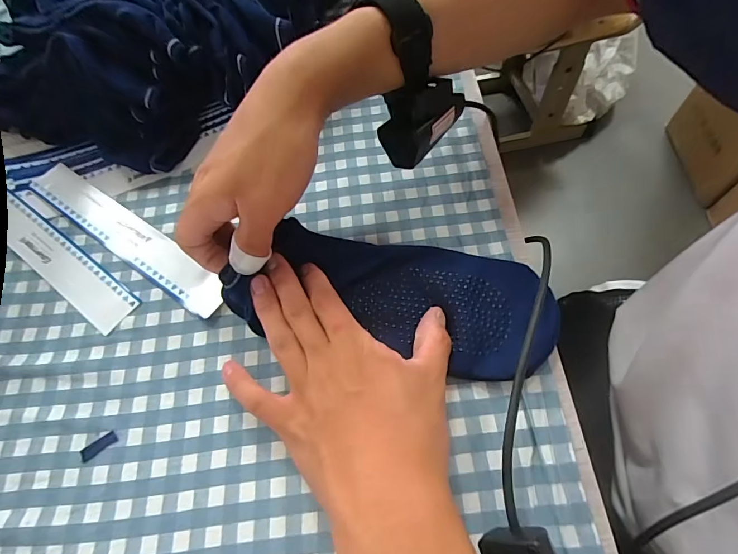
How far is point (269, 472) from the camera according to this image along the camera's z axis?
0.247 m

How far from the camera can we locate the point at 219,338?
11.34 inches

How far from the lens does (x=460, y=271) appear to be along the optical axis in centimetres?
28.8

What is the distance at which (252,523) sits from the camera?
0.236 metres

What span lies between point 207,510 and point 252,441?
0.044 meters

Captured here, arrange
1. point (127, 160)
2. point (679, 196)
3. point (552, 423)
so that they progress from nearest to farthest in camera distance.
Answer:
point (552, 423) < point (127, 160) < point (679, 196)

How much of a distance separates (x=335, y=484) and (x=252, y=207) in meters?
0.152

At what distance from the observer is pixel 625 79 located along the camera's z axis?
4.160 feet

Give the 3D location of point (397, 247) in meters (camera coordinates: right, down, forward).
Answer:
(0.020, -0.021, 0.293)

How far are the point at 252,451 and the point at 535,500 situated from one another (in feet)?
0.556

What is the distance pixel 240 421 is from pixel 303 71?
0.700 feet

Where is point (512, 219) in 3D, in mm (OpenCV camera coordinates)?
(111, -44, 313)

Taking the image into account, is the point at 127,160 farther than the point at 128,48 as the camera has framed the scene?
Yes

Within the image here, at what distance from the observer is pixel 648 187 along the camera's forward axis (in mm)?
1242

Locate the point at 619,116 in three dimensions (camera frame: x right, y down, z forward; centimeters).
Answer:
(81.2, -52.1, 131.6)

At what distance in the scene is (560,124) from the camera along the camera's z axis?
123.6 centimetres

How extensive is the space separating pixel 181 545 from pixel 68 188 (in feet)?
0.993

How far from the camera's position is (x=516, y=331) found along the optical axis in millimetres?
267

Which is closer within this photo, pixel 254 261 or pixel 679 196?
pixel 254 261

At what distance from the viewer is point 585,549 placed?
217 mm

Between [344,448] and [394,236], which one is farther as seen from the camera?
[394,236]

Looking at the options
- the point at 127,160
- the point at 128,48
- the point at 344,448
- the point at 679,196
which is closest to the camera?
the point at 344,448

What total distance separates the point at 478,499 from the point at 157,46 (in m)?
0.393
